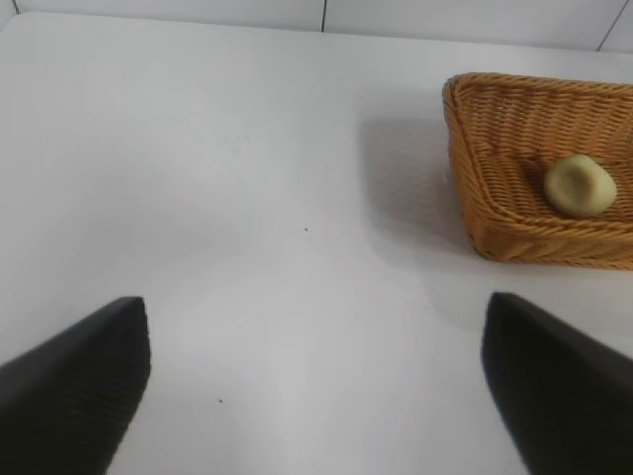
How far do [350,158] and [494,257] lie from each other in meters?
0.177

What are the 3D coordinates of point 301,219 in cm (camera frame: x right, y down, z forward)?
(-2.0, -0.4, 47.4)

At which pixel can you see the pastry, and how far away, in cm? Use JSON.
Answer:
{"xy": [579, 185], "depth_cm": 47.5}

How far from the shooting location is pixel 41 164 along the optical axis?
1.598ft

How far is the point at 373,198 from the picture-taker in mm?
498

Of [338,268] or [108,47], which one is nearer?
[338,268]

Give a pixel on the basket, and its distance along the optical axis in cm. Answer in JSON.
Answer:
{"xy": [465, 188], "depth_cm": 42.8}

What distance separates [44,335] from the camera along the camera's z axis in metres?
0.381

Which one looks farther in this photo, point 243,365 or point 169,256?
point 169,256

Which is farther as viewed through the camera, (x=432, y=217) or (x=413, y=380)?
(x=432, y=217)

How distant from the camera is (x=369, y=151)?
540mm

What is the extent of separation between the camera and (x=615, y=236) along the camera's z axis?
1.245 ft

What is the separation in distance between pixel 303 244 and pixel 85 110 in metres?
0.282

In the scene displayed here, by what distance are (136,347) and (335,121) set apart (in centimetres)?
48.3

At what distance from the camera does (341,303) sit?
42.1 centimetres

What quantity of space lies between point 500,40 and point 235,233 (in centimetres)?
49.2

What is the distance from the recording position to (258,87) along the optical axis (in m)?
0.593

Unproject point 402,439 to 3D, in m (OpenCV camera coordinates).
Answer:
(0.055, 0.150, 0.356)

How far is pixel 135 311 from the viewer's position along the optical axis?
110 millimetres
